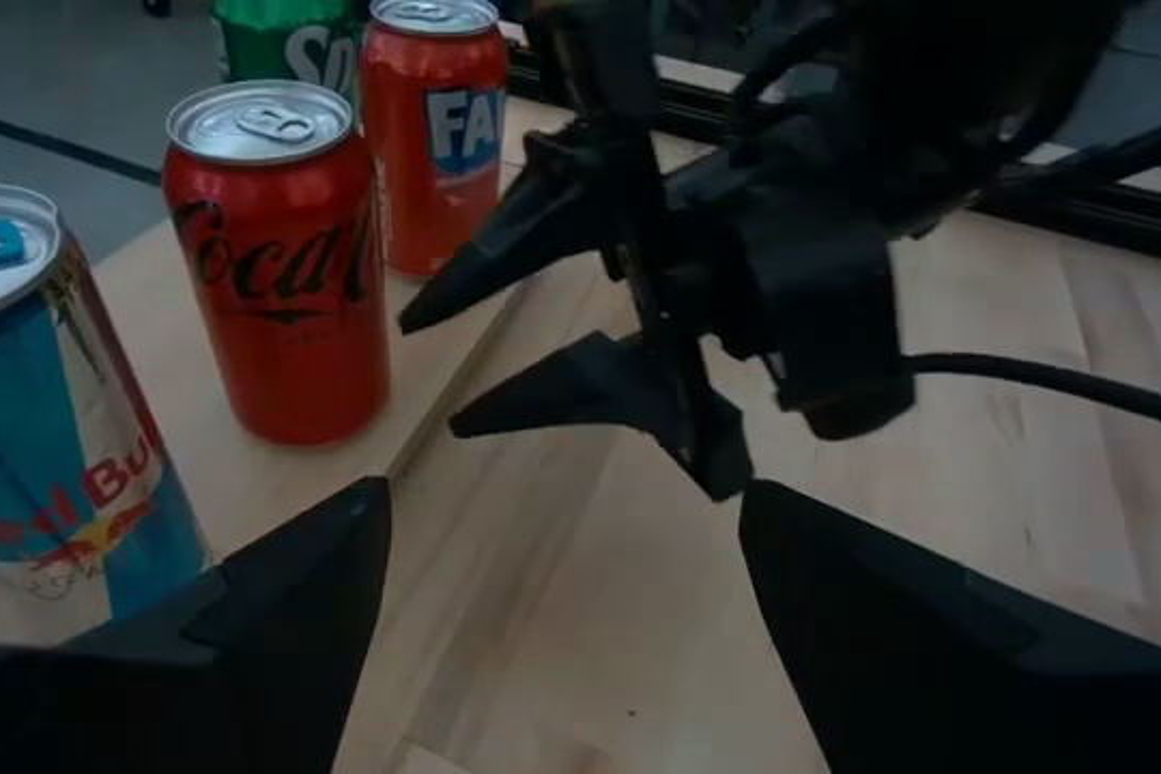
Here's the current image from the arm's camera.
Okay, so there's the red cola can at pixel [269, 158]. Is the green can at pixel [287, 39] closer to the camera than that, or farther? Farther
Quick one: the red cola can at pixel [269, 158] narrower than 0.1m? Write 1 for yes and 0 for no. 1
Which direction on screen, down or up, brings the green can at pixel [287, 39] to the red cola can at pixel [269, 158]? Down
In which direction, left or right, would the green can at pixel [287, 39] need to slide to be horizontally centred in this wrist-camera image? Right
